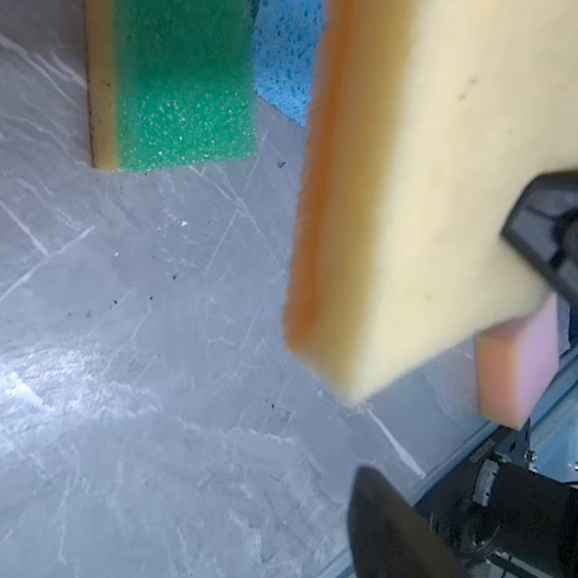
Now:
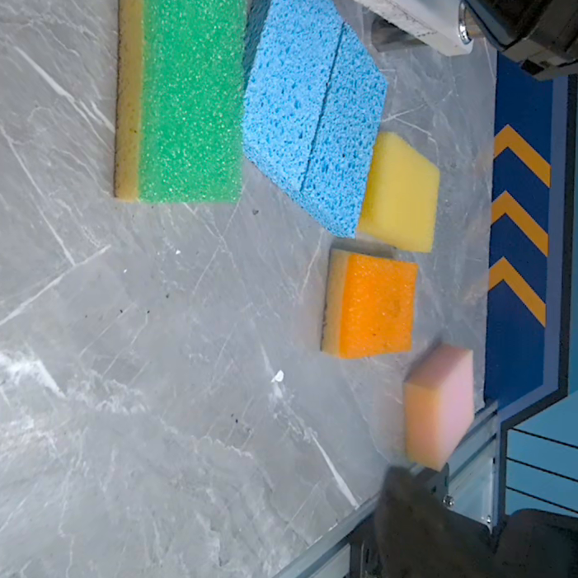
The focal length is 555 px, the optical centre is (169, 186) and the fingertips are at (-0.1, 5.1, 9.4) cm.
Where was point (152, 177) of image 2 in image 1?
[134, 140]
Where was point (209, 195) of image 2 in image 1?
[214, 153]
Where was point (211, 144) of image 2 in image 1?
[212, 90]
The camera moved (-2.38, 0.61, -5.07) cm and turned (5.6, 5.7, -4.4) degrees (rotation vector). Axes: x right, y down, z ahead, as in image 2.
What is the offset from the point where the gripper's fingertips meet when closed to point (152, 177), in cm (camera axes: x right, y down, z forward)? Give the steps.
In image 1: (134, 140)
Lens distortion: small
Without the rotation = (134, 140) rotated by (-5.6, -5.7, 4.4) degrees = (80, 189)
Shift in x = 80 - 152 = -72 px
Pixels from centre = 80 - 169 = -89 px
Depth = (focal length * move right - pixels from centre * move ahead) / shift = (555 * (-2.38) - (-89) * (-5.07)) / (-72) = (-1320.9 - 451.23) / (-72) = -1772.13 / (-72) = 24.6 cm
Right of the camera = (x - centre x) * depth / focal length = (152 - 169) * 24.6 / 555 = -0.8 cm
Down from the camera = (y - centre y) * depth / focal length = (177 - 186) * 24.6 / 555 = -0.4 cm
Offset = (right, down, depth) - fingertips = (-0.8, -0.4, 24.6) - (-0.1, 5.1, 9.4) = (-0.7, -5.5, 15.2) cm
Between the fingers? no
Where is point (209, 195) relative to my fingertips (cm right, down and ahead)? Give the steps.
In image 1: (214, 153)
Lens distortion: small
Without the rotation = (214, 153) rotated by (-5.6, -5.7, 4.4) degrees = (159, 209)
Shift in x = 159 - 209 = -50 px
Pixels from centre = 159 - 169 = -10 px
Depth = (focal length * move right - pixels from centre * move ahead) / shift = (555 * (-2.38) - (-10) * (-5.07)) / (-50) = (-1320.9 - 50.7) / (-50) = -1371.6 / (-50) = 27.4 cm
Right of the camera = (x - centre x) * depth / focal length = (209 - 169) * 27.4 / 555 = 2.0 cm
Down from the camera = (y - centre y) * depth / focal length = (195 - 186) * 27.4 / 555 = 0.4 cm
Offset = (right, down, depth) - fingertips = (2.0, 0.4, 27.4) - (-0.1, 5.1, 9.4) = (2.1, -4.7, 18.0) cm
Between the fingers? no
